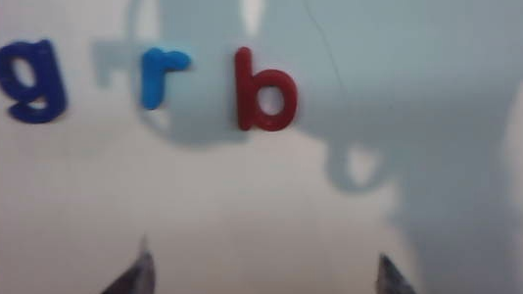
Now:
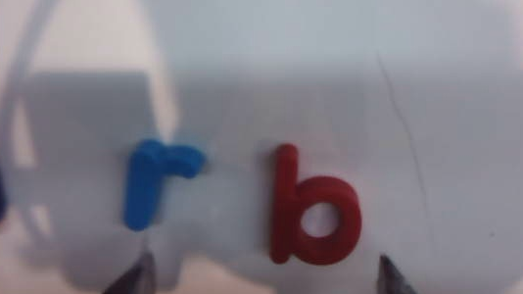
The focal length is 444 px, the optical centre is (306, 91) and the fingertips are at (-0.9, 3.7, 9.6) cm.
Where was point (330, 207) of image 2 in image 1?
[276, 90]
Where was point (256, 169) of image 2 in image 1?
[225, 66]
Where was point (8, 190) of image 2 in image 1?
[68, 87]
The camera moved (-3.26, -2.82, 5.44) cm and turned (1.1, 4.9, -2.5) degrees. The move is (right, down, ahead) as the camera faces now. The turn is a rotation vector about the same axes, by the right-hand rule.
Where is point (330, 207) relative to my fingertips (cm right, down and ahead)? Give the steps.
Match in image 1: (276, 90)
Lens distortion: small
Corrected for the turn = (276, 90) rotated by (-1.1, -4.9, 2.5) degrees = (237, 96)
Parallax in y = 96 - 207 = -111 px
Pixels from centre = 96 - 91 = 5 px
Depth = (focal length * move down - pixels from centre * move ahead) / parallax = (444 * (-2.82) - 5 * 5.44) / (-111) = (-1252.08 - 27.2) / (-111) = -1279.28 / (-111) = 11.5 cm
Right of the camera = (x - centre x) * depth / focal length = (330 - 306) * 11.5 / 444 = 0.6 cm
Down from the camera = (y - centre y) * depth / focal length = (207 - 91) * 11.5 / 444 = 3.0 cm
Offset = (right, down, depth) - fingertips = (0.6, 3.0, 11.5) - (-0.9, 3.7, 9.6) = (1.5, -0.7, 1.9) cm
Would the fingertips close on that exact spot? no
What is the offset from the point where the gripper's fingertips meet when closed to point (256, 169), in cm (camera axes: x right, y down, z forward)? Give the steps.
Match in image 1: (225, 66)
Lens distortion: small
Corrected for the turn = (225, 66) rotated by (-1.1, -4.9, 2.5) degrees = (186, 70)
Parallax in y = 70 - 169 = -99 px
Pixels from centre = 70 - 91 = -21 px
Depth = (focal length * move down - pixels from centre * move ahead) / parallax = (444 * (-2.82) - (-21) * 5.44) / (-99) = (-1252.08 - (-114.24)) / (-99) = -1137.84 / (-99) = 11.5 cm
Right of the camera = (x - centre x) * depth / focal length = (256 - 306) * 11.5 / 444 = -1.3 cm
Down from the camera = (y - centre y) * depth / focal length = (169 - 91) * 11.5 / 444 = 2.0 cm
Offset = (right, down, depth) - fingertips = (-1.3, 2.0, 11.5) - (-0.9, 3.7, 9.6) = (-0.4, -1.7, 1.9) cm
Would the fingertips close on that exact spot? no
